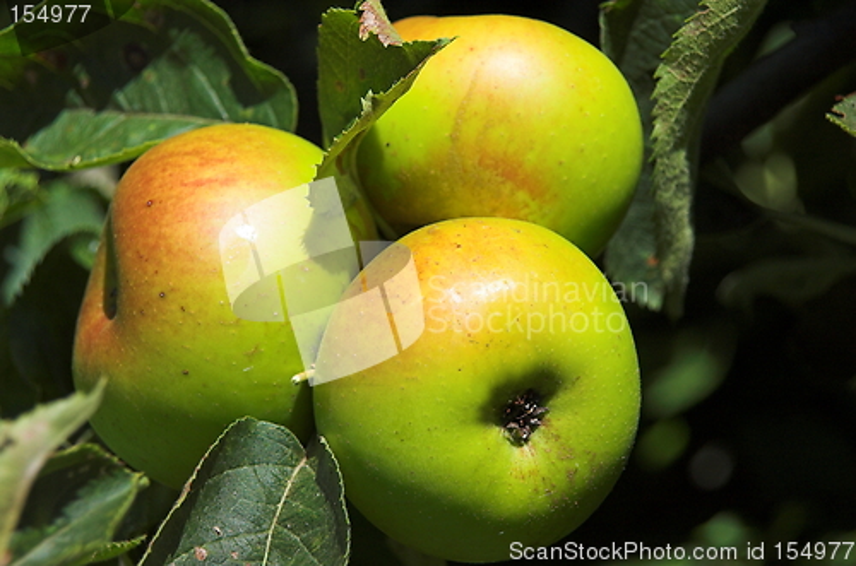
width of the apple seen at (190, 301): 3 inches
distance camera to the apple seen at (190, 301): 11 inches
